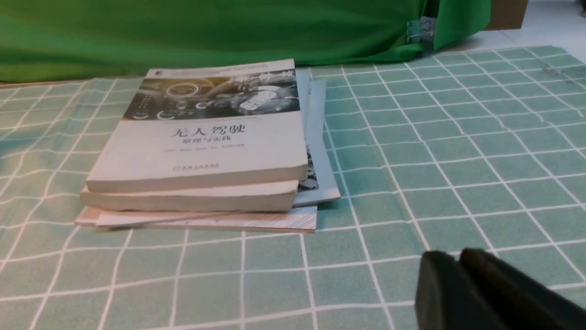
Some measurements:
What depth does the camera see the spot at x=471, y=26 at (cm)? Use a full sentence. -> The camera sees the spot at x=471, y=26 at a depth of 56.8 centimetres.
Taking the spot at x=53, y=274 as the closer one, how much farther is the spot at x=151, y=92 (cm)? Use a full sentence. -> The spot at x=151, y=92 is farther from the camera than the spot at x=53, y=274 by 14.0 centimetres.
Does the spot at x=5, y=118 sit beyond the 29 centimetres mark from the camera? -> Yes
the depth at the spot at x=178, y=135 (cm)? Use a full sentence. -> The spot at x=178, y=135 sits 35.8 centimetres from the camera.
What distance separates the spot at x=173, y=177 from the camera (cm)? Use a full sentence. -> From the viewpoint of this photo, the spot at x=173, y=177 is 31.0 centimetres away.
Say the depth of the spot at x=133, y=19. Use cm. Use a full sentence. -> The spot at x=133, y=19 appears at a camera distance of 54.4 centimetres.
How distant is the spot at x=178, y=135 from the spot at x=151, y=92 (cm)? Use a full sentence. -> The segment joining the spot at x=151, y=92 and the spot at x=178, y=135 has a length of 10.3 centimetres.
